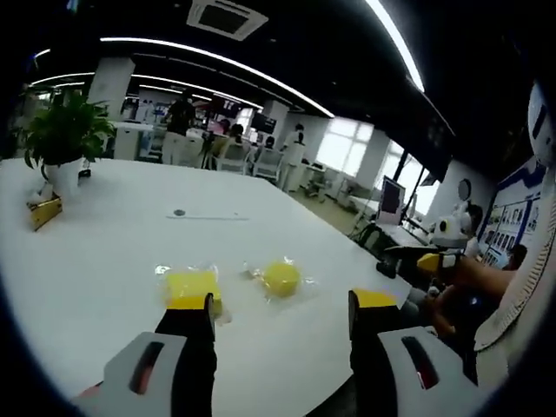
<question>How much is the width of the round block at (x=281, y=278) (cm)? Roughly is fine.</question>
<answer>8</answer>
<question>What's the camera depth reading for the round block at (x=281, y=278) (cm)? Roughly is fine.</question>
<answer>37</answer>
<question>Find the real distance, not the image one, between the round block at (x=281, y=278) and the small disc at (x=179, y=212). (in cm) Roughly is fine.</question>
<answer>38</answer>
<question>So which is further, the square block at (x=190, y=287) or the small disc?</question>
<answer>small disc</answer>
